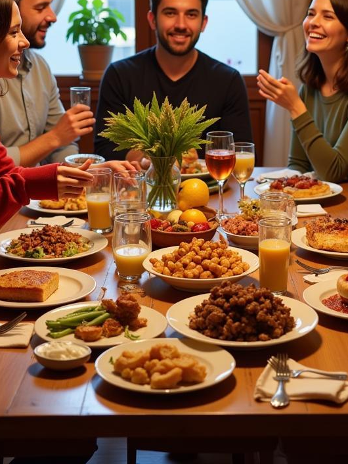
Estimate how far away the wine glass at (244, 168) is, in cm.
249.0
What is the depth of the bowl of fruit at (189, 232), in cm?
201.8
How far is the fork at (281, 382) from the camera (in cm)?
135.8
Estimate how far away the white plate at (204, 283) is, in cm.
173.4
